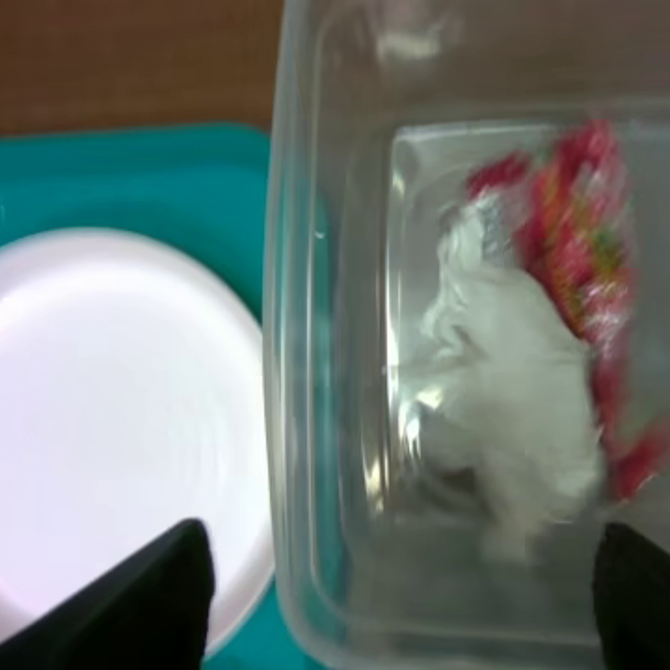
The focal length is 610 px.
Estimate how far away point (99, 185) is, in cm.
27.4
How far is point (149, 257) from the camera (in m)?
0.252
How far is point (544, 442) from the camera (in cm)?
20.7
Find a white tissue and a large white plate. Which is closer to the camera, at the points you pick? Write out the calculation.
White tissue: at (507, 365), depth ~ 21.4 cm
Large white plate: at (67, 421), depth ~ 26.6 cm
Comparison: 21.4 < 26.6
Closer to the camera: white tissue
